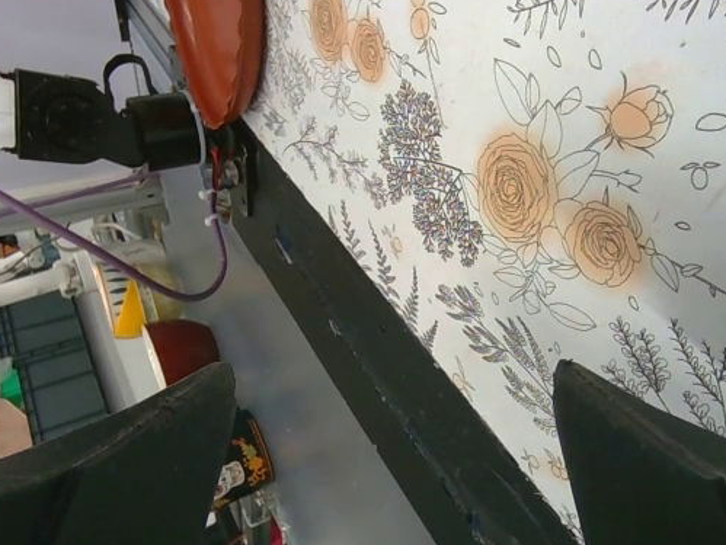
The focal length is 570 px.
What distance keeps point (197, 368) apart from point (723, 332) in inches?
27.90

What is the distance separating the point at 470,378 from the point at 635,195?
0.124 meters

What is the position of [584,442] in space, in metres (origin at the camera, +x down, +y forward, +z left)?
(0.037, 0.118, -0.047)

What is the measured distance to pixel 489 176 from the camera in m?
0.212

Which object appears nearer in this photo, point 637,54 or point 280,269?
point 637,54

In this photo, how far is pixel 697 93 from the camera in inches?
5.38

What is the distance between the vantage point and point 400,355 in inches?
12.30

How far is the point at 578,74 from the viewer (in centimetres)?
16.6

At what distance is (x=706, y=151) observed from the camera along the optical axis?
0.138 metres

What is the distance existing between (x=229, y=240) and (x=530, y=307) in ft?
1.384

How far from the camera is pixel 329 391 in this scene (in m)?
0.434

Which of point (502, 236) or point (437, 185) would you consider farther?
point (437, 185)

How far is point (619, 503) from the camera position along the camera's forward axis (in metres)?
0.099

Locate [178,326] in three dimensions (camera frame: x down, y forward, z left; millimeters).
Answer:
(73, 784, 248)

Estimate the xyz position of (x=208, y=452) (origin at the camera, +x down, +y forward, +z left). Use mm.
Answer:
(40, 126, 34)

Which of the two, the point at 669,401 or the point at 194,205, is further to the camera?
the point at 194,205

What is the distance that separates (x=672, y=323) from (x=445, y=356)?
0.127m

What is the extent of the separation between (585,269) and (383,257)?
13.5 cm

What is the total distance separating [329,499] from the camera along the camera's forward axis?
0.513 metres

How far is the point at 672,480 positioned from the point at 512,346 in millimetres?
147

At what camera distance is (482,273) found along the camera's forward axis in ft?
0.756

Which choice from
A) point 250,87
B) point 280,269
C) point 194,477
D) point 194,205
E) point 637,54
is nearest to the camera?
point 194,477

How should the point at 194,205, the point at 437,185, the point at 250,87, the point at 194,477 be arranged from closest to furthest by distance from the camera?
the point at 194,477, the point at 437,185, the point at 250,87, the point at 194,205
